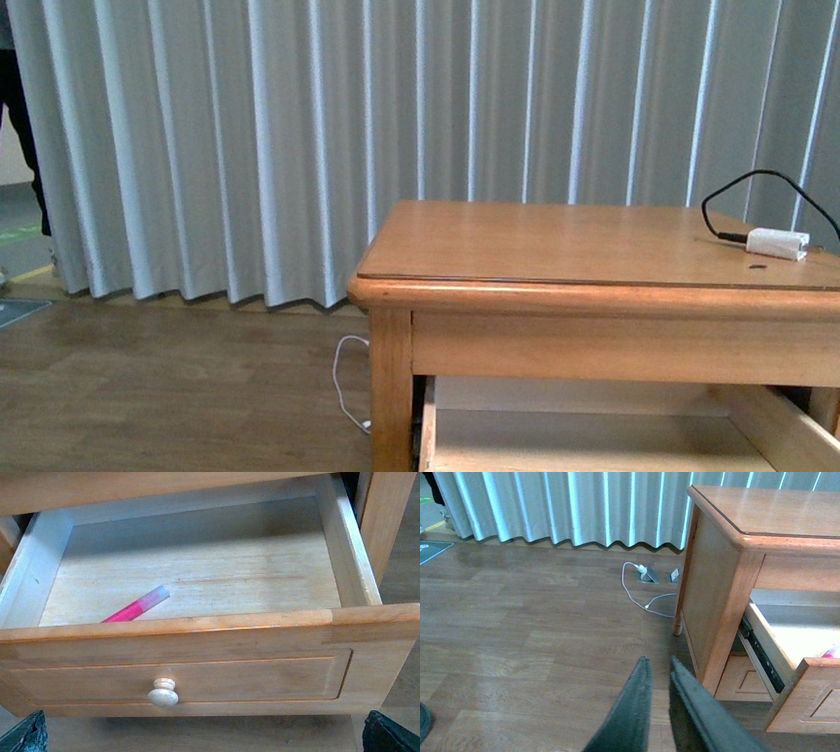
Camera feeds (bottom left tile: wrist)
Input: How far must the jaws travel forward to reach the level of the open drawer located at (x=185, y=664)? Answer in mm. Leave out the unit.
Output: 175
